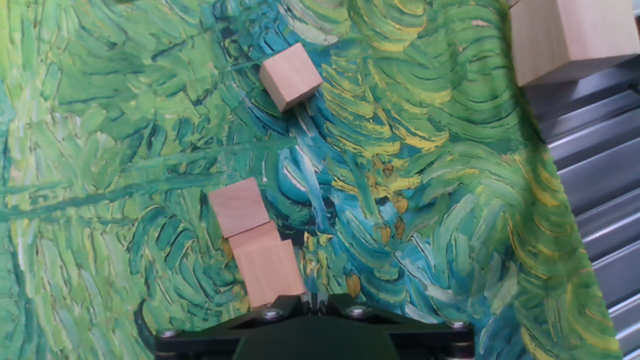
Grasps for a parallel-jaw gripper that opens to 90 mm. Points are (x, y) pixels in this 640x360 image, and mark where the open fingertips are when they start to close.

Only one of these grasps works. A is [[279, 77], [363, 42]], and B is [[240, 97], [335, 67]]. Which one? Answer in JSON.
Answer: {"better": "B", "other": "finger_hits_object"}

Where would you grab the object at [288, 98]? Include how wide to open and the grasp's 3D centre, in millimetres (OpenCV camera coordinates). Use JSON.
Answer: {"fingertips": [[255, 99], [320, 66]], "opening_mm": 53, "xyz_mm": [-24, -65, 314]}

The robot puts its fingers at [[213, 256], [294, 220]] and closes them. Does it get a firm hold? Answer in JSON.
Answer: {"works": true}

